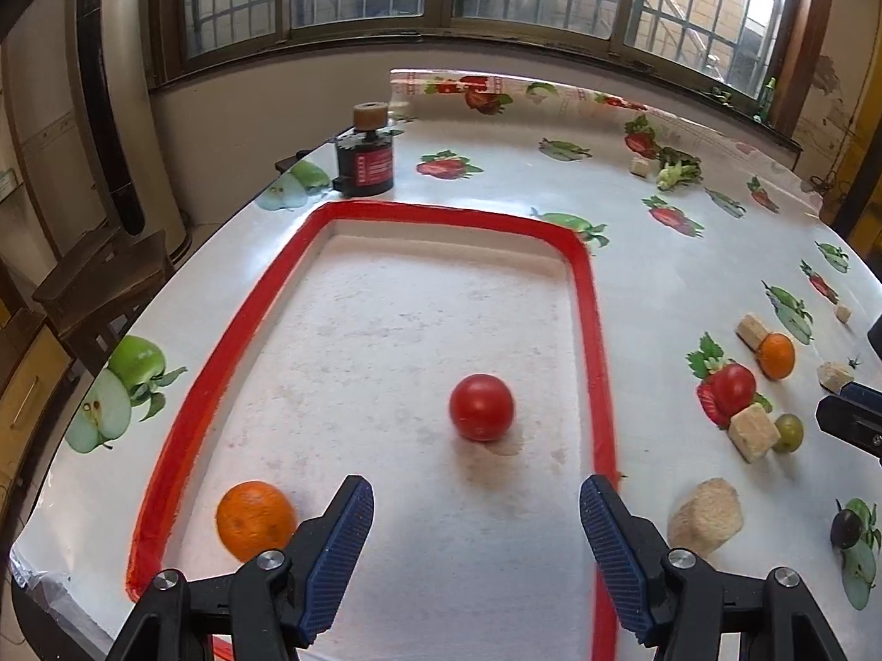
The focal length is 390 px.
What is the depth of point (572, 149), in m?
0.49
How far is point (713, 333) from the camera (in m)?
0.27
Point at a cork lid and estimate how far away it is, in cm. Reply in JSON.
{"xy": [371, 116], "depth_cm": 28.4}
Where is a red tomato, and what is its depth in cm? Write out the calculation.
Position in the image: (481, 407)
Opposite edges: (481, 373), (481, 443)
Size in pixels = 443 − 373 = 70 px
Physical size ≈ 3.3 cm
Depth = focal length × physical size / size in pixels = 390 × 3.3 / 70 = 18.4 cm
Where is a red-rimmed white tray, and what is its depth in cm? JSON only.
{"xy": [593, 346], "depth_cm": 21.1}
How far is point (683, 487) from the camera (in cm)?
18.7
